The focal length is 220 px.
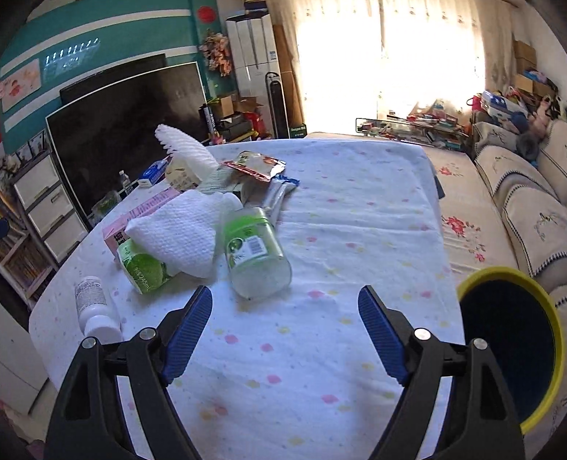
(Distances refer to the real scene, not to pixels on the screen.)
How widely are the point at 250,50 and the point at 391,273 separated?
2.734 m

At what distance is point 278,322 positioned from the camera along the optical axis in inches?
6.51

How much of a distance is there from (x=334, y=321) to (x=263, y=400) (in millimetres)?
80

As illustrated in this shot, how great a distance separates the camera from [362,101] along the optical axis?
2.268 metres

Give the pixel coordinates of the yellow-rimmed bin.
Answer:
[505,342]

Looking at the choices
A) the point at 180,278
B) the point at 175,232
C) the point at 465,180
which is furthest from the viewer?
the point at 465,180

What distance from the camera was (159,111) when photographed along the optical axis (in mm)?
1492

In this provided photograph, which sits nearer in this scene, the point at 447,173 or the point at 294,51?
the point at 447,173

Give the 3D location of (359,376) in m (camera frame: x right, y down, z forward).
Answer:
(0.052, 0.099, 0.121)

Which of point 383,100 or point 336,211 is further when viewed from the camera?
point 383,100

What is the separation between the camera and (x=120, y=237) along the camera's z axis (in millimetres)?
226

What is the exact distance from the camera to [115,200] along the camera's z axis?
1.210 meters

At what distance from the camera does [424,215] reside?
22.9cm

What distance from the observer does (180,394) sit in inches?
4.74

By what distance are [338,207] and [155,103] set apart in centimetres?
192.1

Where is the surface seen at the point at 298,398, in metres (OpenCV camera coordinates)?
(0.009, 0.111, 0.116)

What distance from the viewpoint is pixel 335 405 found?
0.356ft

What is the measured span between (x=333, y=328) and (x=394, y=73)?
110.23 inches
